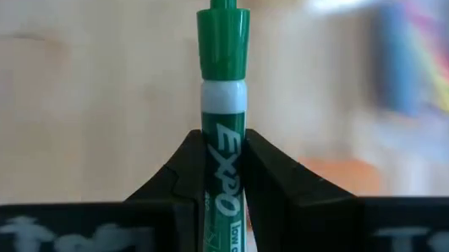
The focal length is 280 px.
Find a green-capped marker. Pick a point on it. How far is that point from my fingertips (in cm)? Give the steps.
Where the fingertips would meet: pixel (228, 146), depth ≈ 10.9 cm
Green-capped marker: pixel (222, 20), depth ≈ 8.9 cm
Forward = object depth − fingertip depth = 8.9 − 10.9 = -2.0 cm
Right of the fingertips ≈ -0.4 cm
Down from the fingertips ≈ -4.4 cm
Distance = √(forward² + right² + down²) = √((-2.0)² + (-0.4)² + (-4.4)²) = 4.8 cm
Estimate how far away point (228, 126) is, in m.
0.093
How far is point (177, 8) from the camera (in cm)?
22.2
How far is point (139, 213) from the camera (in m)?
0.035
